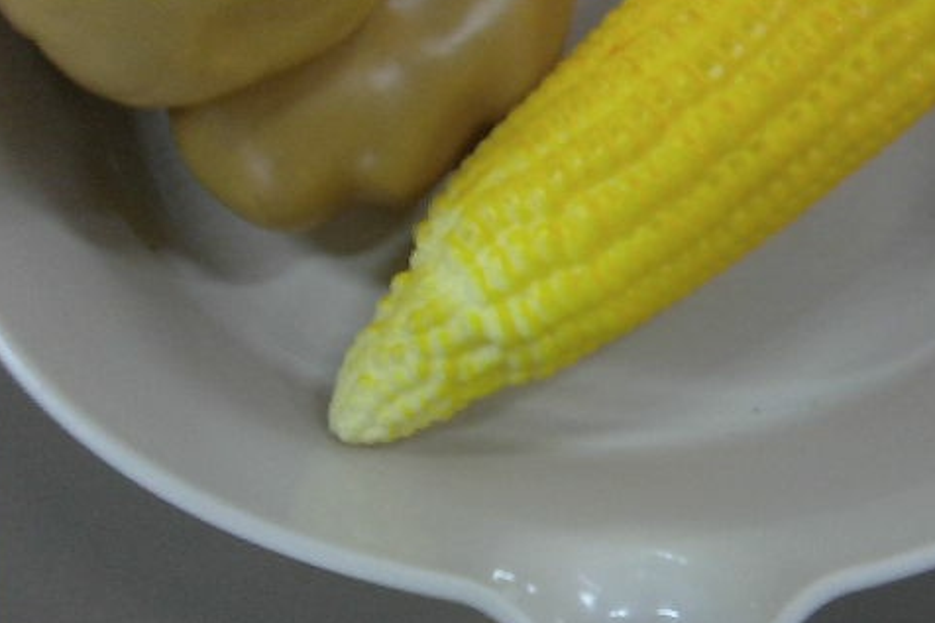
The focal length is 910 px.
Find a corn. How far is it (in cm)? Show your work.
Location: (798, 34)
Edges: (614, 11), (786, 220)
Apparent span = sqrt((786 - 614)^2 + (220 - 11)^2) = 271 px
Physical span ≈ 4.5 cm
Distance from the camera = focal length * physical span / apparent span = 910 * 4.5 / 271 = 15.1 cm
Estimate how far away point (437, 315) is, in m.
0.15
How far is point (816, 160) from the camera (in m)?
0.14
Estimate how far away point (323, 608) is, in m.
0.21
